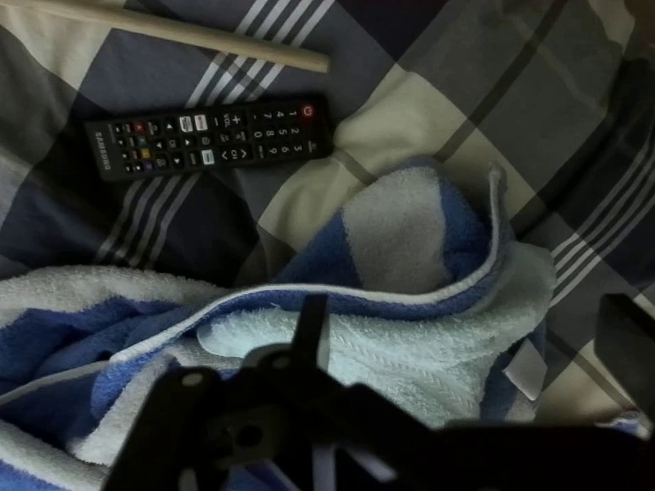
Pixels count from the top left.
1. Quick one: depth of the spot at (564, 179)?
367 mm.
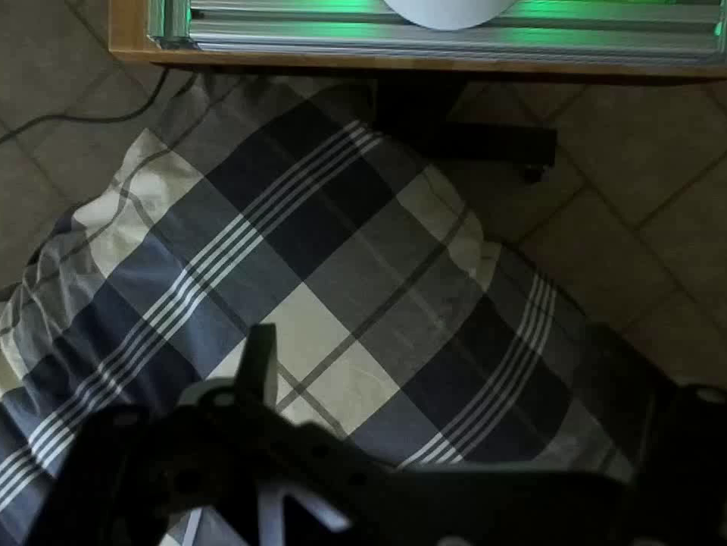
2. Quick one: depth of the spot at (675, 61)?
512 mm.
